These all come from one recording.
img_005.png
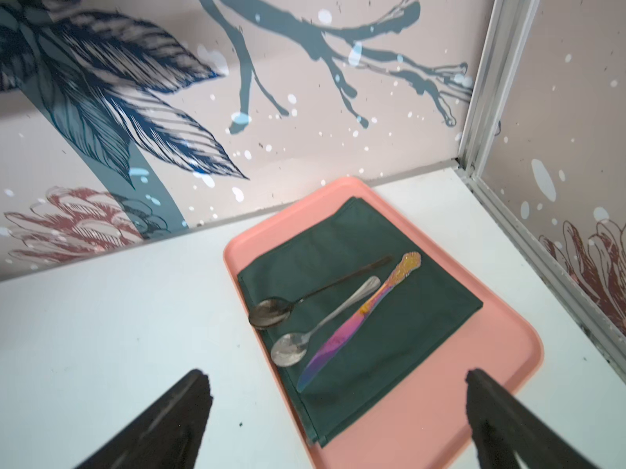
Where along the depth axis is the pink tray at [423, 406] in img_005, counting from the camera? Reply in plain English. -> The depth of the pink tray at [423, 406] in img_005 is 26.9 cm.
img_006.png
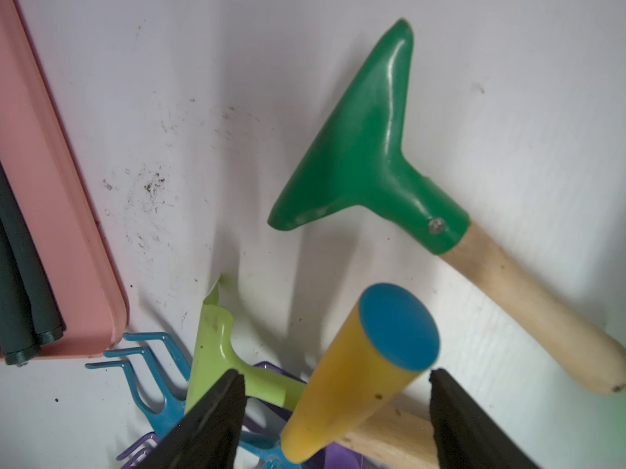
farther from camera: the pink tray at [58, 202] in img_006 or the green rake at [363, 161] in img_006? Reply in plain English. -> Between the green rake at [363, 161] in img_006 and the pink tray at [58, 202] in img_006, the one that lies farther from the camera is the pink tray.
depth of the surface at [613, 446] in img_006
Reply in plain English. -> Measured from the camera, the surface at [613, 446] in img_006 is 11.3 cm away.
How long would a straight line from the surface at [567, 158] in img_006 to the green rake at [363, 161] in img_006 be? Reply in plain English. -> The distance from the surface at [567, 158] in img_006 to the green rake at [363, 161] in img_006 is 7.9 cm.
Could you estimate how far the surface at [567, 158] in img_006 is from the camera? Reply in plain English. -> Looking through the camera, the surface at [567, 158] in img_006 is about 9.1 cm away.
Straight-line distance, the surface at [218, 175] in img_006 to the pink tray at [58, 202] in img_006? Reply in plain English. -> The surface at [218, 175] in img_006 and the pink tray at [58, 202] in img_006 sit about 13.0 cm from each other.
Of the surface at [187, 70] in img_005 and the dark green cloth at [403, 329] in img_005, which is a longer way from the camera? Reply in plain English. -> From the camera's viewpoint, the farther of the surface at [187, 70] in img_005 and the dark green cloth at [403, 329] in img_005 is the surface at [187, 70] in img_005.
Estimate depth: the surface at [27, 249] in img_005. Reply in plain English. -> The surface at [27, 249] in img_005 appears at a camera distance of 52.5 cm.
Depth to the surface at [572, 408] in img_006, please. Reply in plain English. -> The surface at [572, 408] in img_006 lies at roughly 11.5 cm from the camera.
